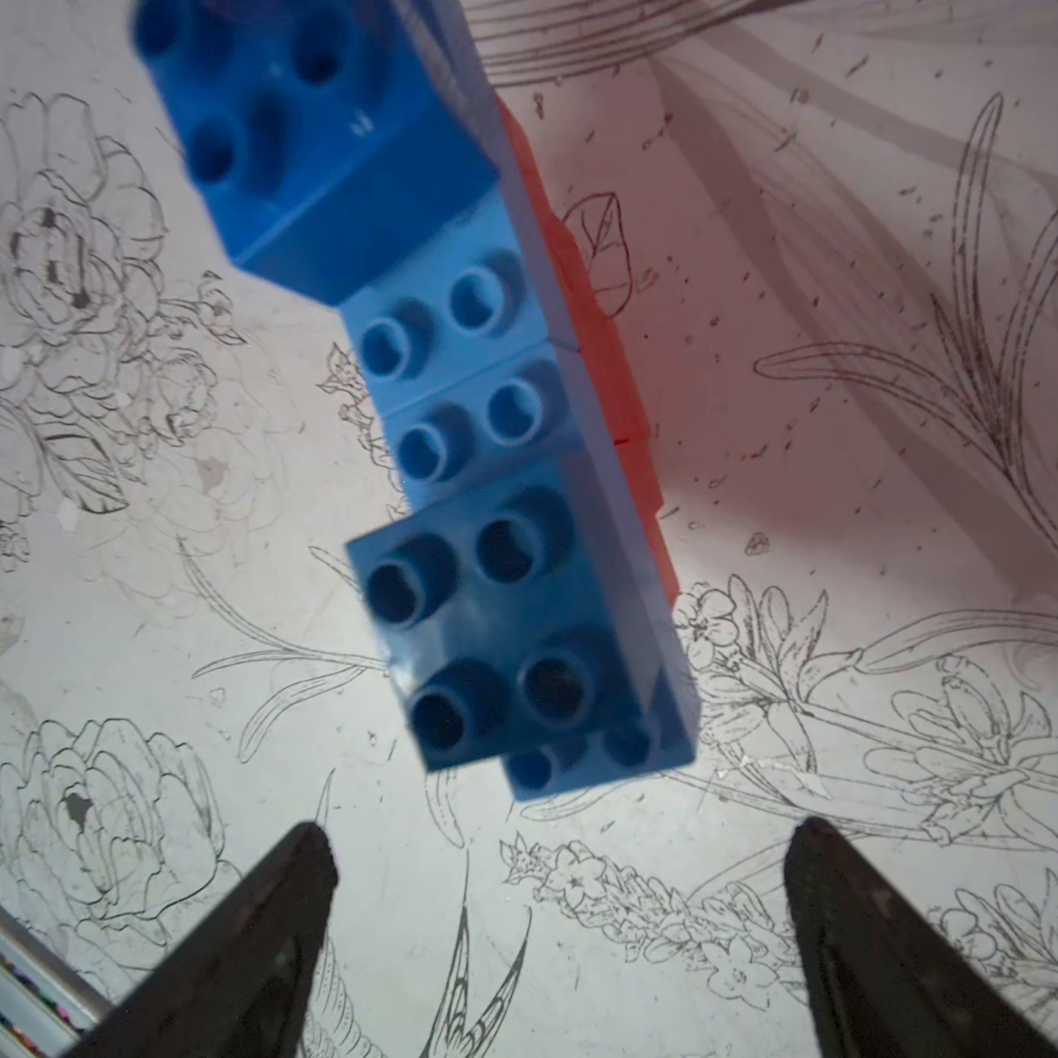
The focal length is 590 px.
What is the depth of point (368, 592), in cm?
7.3
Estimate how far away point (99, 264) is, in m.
0.21
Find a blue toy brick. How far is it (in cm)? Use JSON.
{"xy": [451, 310], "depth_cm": 8.5}
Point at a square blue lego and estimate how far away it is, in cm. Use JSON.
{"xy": [334, 160], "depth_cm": 6.6}
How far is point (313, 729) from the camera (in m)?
0.20
